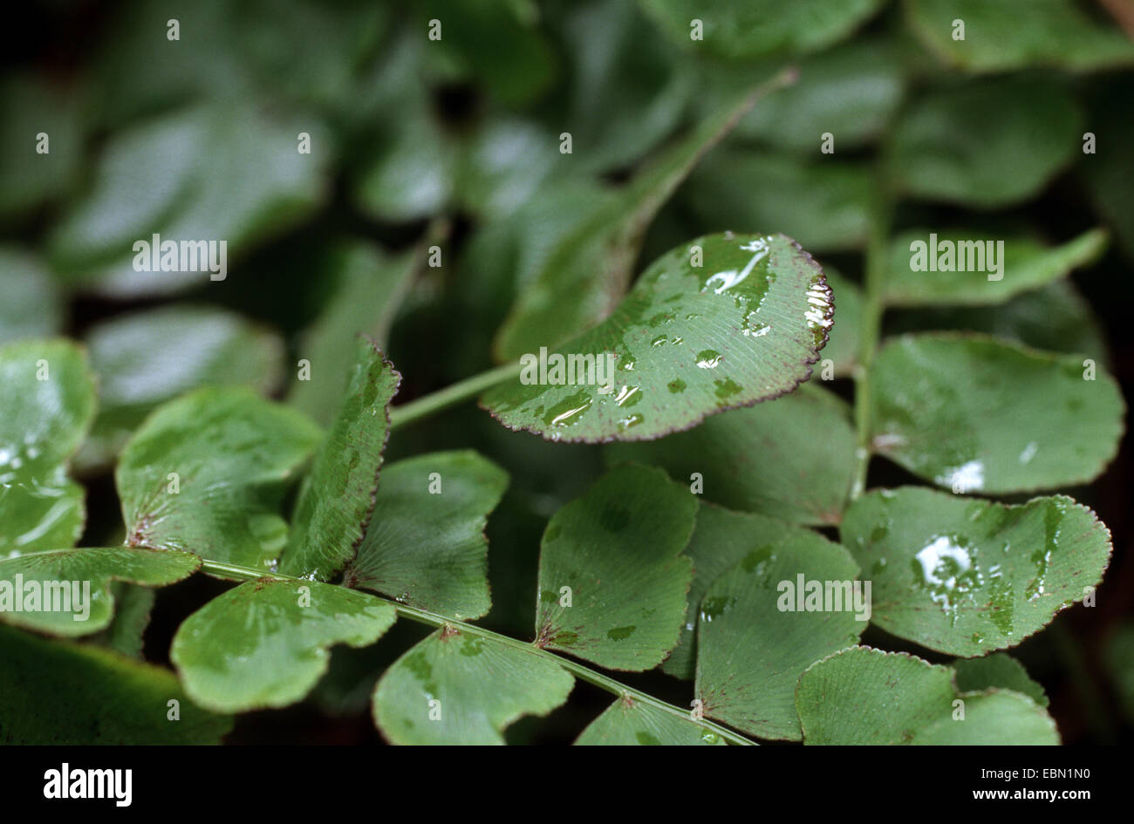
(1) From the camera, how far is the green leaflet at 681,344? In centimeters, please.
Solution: 10
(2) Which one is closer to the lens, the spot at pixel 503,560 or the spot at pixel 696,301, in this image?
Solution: spot at pixel 696,301
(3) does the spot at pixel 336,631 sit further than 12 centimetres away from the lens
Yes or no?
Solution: no
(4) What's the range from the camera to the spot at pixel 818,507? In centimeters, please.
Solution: 11
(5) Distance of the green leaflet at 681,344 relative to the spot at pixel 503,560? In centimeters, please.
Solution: 4
